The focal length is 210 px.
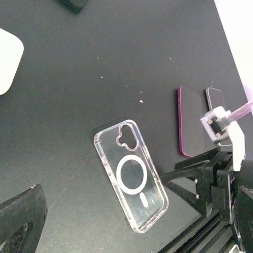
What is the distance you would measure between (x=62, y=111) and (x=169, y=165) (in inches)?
7.93

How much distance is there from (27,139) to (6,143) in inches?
0.80

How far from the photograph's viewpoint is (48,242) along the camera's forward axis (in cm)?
21.5

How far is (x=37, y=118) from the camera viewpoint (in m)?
0.241

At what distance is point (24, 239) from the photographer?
0.272 ft

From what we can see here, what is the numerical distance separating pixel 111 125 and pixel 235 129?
0.164 meters

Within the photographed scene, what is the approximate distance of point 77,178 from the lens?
0.251 metres

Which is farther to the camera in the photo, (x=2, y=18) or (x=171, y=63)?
(x=171, y=63)

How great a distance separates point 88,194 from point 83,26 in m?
0.242

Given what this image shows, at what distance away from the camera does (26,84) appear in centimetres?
24.2

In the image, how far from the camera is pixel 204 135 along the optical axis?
0.445 metres

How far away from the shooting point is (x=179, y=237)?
1.079ft

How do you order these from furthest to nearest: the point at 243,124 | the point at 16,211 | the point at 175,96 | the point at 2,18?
the point at 243,124, the point at 175,96, the point at 2,18, the point at 16,211

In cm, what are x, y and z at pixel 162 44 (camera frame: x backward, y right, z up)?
(-43.4, 7.6, 17.3)

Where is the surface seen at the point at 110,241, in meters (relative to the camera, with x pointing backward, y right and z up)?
(-0.255, -0.020, -0.142)

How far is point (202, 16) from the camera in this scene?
60.2 cm

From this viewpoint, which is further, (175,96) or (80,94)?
(175,96)

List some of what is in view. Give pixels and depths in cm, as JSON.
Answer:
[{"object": "case", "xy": [130, 174], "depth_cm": 30.0}, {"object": "magenta-edged phone", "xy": [190, 128], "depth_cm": 42.0}]
